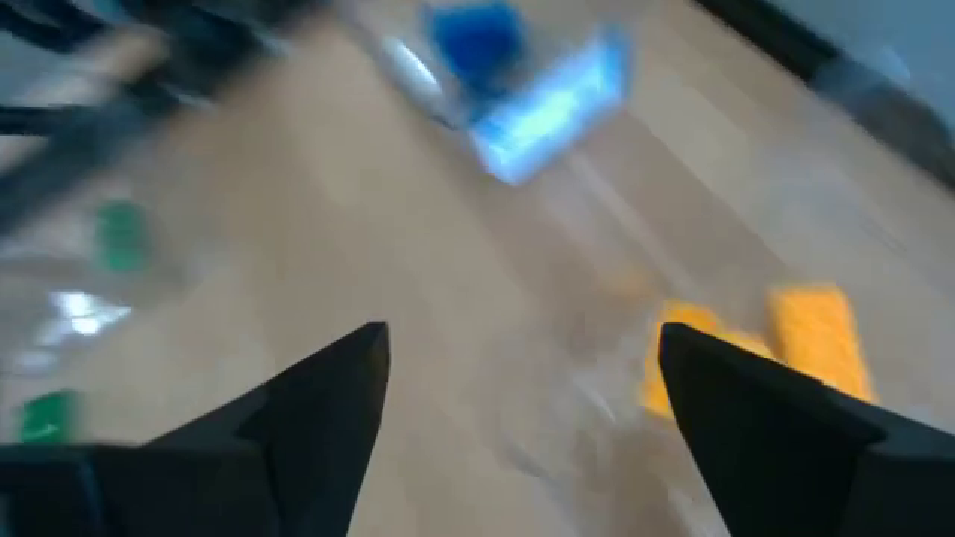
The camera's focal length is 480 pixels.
Along where the gripper points, the separation between its tips and the yellow blocks seen at (813, 342) is 11.6 centimeters.
Measured left/right from the fingertips, the yellow blocks seen at (813, 342) sits 16.0 centimeters right.
